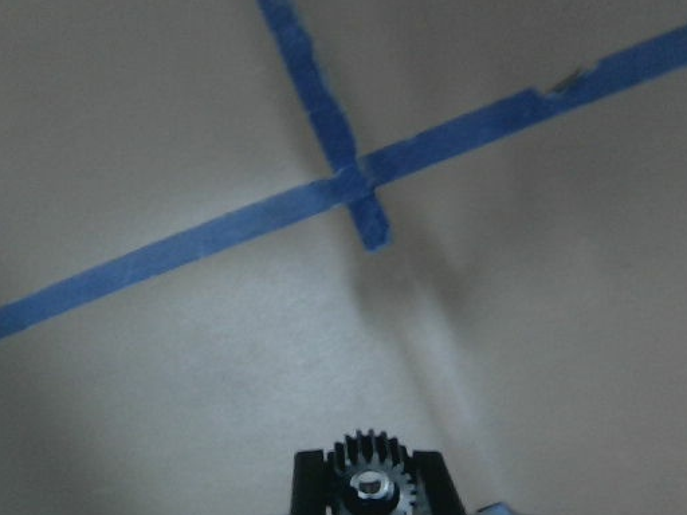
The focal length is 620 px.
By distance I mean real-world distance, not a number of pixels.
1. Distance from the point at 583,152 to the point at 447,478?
About 96mm.
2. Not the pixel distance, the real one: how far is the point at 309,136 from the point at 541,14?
About 69mm.
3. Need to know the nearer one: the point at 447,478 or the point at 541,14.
The point at 447,478.
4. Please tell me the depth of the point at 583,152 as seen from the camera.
About 175mm.
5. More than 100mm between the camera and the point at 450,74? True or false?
True.
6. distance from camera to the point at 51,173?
About 188mm.
